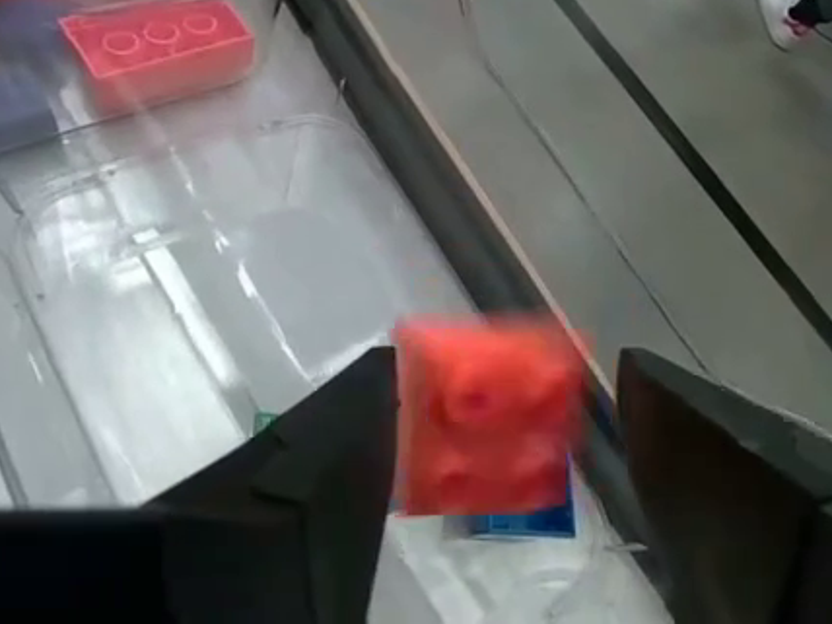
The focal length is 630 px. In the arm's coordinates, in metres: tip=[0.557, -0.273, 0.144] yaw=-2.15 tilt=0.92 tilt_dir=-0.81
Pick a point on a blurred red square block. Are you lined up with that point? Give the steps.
Blurred red square block: pixel (490, 413)
Where the gripper would land if lowered straight down: (361, 515)
Offset right in the image: about -0.007 m (measured in the arm's xy plane; from this camera angle, the point appears right of the landing spot)
Offset up in the image: about -0.009 m (measured in the arm's xy plane; from this camera angle, the point appears above the landing spot)
Image right, in the arm's axes = (cos(yaw), sin(yaw)) = (cos(-2.15), sin(-2.15)) = (-0.547, -0.837)
Image up, in the arm's axes = (-sin(yaw), cos(yaw)) = (0.837, -0.547)
Move = offset right * image right + offset up * image up = -0.007 * (-0.547, -0.837) + (-0.009) * (0.837, -0.547) = (-0.004, 0.011) m
New position = tip + move = (0.557, -0.273) + (-0.004, 0.011) = (0.553, -0.262) m
Distance to move = sqrt((-0.004)^2 + 0.011^2) = 0.012 m
Lined up (within 0.02 m)? 0.012 < 0.02, so yes
